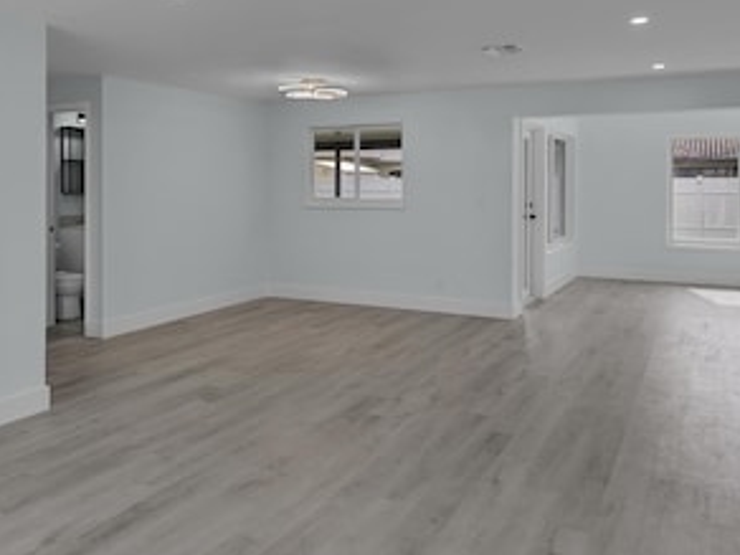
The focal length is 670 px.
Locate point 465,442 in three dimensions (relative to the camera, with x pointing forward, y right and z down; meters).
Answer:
(3.79, 0.52, 0.87)

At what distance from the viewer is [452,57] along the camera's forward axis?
501 centimetres

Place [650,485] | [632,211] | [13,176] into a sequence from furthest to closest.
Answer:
[632,211]
[13,176]
[650,485]

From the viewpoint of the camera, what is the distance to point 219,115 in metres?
7.26

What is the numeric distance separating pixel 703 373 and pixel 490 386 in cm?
163

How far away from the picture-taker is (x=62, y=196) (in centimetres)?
738

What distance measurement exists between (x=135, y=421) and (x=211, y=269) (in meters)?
3.46

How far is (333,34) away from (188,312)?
386 cm

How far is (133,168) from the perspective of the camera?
6.30 meters

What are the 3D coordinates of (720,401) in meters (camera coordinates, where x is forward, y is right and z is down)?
(4.38, 2.25, 0.76)

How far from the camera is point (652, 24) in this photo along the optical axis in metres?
3.88

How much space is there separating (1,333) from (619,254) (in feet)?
26.3

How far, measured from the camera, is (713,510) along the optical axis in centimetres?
299

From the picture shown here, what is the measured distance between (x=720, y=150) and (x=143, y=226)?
295 inches

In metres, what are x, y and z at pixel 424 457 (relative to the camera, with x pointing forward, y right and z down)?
(3.59, 0.28, 0.89)

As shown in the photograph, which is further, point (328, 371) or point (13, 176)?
point (328, 371)

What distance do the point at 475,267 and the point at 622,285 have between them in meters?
3.13

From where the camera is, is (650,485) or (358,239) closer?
(650,485)

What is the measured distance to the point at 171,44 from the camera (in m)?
4.54

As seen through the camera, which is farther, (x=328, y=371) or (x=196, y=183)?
(x=196, y=183)

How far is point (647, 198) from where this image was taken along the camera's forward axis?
929cm

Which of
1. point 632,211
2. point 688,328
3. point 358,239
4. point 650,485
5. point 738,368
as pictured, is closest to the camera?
point 650,485

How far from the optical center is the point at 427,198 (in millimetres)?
7237
